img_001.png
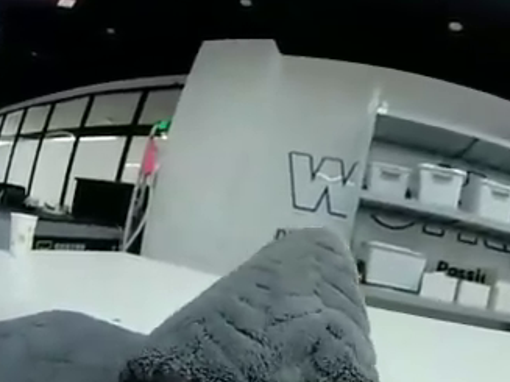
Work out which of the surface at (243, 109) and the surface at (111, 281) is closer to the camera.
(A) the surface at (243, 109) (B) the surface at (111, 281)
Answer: (B) the surface at (111, 281)
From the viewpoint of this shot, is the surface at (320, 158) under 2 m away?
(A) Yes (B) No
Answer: (B) No
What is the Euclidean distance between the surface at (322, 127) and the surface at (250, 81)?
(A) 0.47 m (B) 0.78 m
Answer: (B) 0.78 m
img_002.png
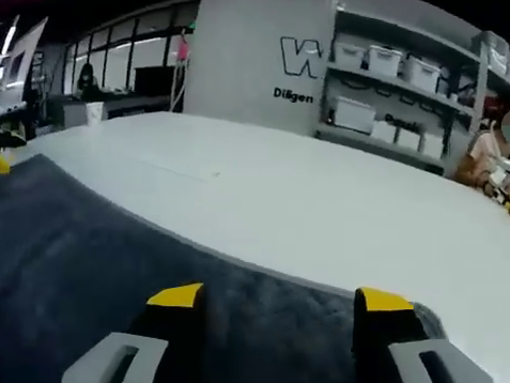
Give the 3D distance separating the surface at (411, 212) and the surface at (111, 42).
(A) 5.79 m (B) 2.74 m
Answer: (A) 5.79 m
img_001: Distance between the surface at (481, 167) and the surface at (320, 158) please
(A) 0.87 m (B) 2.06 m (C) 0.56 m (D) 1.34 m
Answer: (D) 1.34 m
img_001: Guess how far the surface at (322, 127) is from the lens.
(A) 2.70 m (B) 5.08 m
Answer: (A) 2.70 m
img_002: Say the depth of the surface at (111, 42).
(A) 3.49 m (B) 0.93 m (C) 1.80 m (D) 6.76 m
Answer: (A) 3.49 m
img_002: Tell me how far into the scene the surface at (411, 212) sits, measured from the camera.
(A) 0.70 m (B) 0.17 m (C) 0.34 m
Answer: (C) 0.34 m
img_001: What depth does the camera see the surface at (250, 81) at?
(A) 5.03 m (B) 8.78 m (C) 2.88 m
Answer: (C) 2.88 m
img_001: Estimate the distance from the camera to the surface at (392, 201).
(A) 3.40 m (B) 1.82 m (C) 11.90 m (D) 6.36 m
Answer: (B) 1.82 m
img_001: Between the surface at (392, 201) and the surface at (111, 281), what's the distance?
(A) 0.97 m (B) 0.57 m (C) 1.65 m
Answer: (C) 1.65 m
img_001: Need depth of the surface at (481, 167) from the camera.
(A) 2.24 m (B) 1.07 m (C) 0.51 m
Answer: (A) 2.24 m
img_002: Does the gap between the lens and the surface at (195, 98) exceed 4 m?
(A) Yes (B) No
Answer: (B) No
